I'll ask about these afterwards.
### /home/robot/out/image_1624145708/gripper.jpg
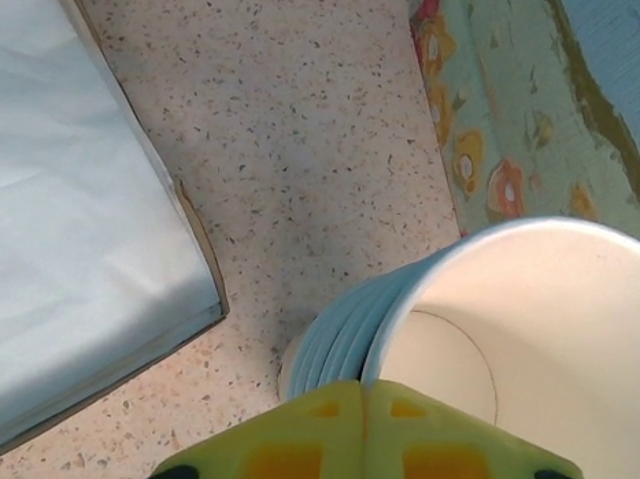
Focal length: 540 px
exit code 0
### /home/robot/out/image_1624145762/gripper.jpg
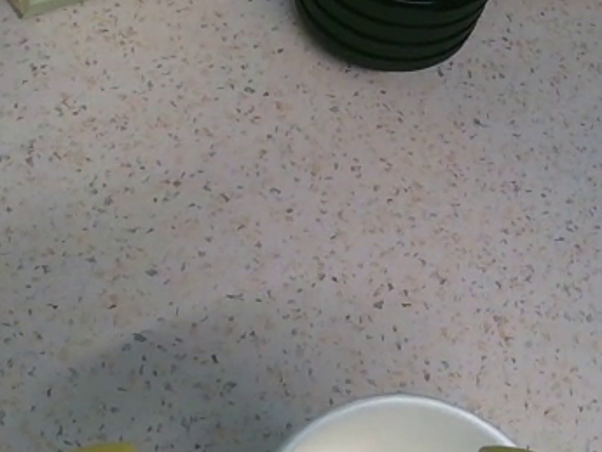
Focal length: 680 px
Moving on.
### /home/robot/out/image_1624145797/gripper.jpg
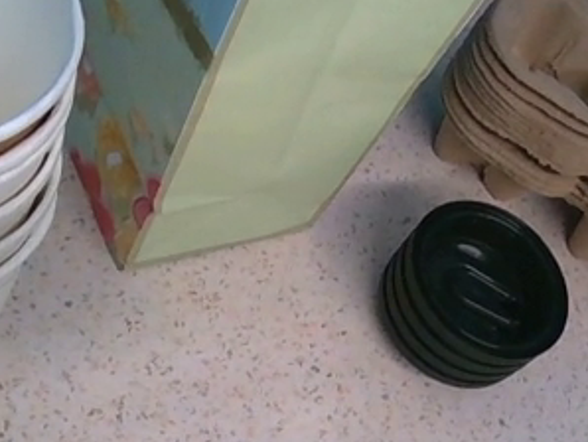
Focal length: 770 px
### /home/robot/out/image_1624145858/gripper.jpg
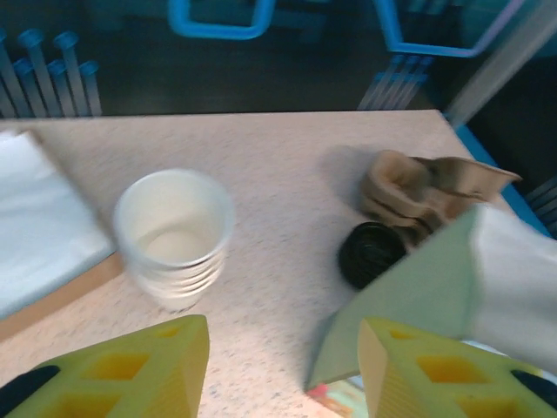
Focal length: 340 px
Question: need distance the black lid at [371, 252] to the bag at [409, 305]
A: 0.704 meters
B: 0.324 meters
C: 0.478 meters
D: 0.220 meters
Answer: D

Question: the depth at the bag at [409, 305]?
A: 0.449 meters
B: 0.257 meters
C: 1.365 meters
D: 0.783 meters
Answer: B

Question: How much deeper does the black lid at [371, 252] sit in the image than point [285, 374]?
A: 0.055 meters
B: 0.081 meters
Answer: B

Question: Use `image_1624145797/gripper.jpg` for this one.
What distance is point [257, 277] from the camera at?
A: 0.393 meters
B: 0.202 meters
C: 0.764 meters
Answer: A

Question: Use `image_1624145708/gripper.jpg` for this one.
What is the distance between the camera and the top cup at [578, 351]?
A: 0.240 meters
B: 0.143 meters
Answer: B

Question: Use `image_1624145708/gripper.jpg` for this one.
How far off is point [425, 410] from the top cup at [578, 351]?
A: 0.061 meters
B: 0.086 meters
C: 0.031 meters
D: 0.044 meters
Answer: B

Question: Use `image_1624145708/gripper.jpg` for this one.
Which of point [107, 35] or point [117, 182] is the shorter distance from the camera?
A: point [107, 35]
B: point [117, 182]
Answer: B

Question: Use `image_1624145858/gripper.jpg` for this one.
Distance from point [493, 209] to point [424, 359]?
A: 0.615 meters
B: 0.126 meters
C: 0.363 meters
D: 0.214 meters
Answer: D

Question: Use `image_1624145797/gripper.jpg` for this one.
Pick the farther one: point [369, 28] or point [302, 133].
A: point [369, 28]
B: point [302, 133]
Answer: B

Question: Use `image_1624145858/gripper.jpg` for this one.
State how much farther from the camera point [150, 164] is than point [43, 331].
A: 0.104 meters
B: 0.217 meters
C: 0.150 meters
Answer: C

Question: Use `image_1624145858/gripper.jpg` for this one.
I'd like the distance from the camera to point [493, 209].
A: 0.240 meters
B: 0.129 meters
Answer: A

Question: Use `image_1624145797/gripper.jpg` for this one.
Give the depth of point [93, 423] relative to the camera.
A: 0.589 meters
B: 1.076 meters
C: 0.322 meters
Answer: C

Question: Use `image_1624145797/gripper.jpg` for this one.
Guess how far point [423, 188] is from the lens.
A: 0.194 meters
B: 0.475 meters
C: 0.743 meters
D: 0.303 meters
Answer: B

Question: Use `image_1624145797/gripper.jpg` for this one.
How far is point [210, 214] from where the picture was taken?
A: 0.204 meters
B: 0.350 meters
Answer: B

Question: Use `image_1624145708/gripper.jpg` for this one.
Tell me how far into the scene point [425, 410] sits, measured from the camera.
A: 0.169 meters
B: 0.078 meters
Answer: B

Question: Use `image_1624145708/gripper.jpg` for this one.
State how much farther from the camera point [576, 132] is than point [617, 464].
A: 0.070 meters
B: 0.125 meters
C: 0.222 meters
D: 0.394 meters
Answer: A

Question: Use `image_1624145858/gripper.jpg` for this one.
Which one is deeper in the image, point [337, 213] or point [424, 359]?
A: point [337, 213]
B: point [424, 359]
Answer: A

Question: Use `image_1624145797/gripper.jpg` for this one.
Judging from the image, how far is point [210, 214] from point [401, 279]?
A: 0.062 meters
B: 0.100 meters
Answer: B

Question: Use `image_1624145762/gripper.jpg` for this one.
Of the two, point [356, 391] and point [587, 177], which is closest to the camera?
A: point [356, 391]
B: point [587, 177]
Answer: A

